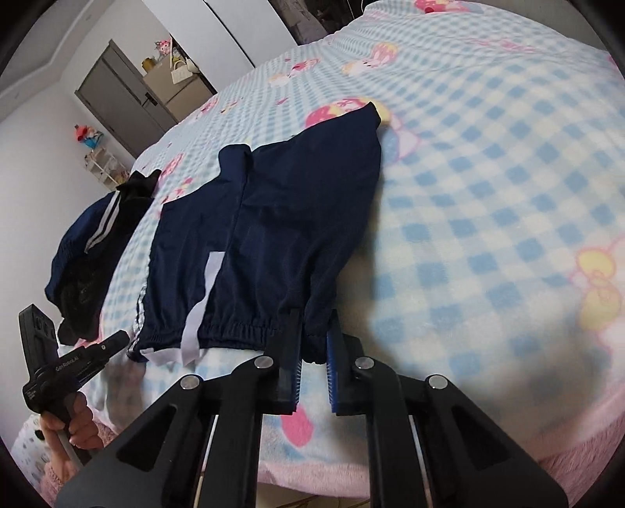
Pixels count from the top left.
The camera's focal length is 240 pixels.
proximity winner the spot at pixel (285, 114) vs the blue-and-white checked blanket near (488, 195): The blue-and-white checked blanket near (488, 195)
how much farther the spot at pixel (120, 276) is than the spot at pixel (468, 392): 276 mm
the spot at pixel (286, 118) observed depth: 373 mm
